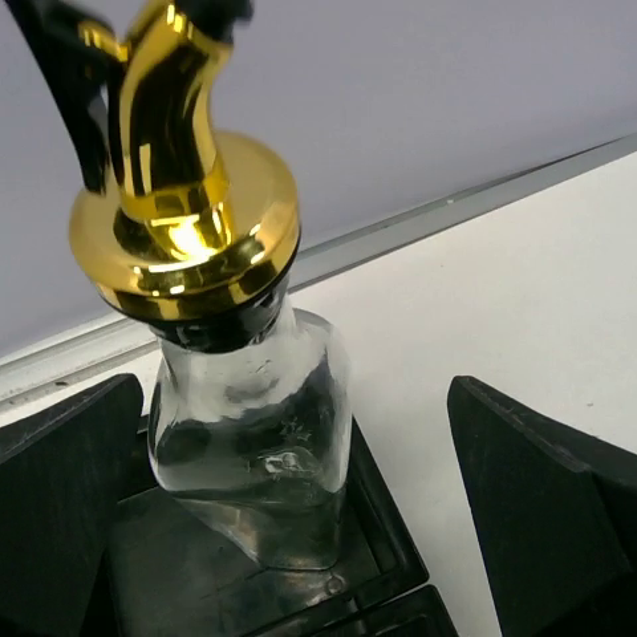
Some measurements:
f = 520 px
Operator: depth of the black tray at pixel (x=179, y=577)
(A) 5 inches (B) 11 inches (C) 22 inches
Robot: B
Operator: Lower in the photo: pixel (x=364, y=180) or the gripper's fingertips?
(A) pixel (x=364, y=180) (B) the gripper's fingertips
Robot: B
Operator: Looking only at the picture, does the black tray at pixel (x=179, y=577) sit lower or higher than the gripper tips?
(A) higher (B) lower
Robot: B
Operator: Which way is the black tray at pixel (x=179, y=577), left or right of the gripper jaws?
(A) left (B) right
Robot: A
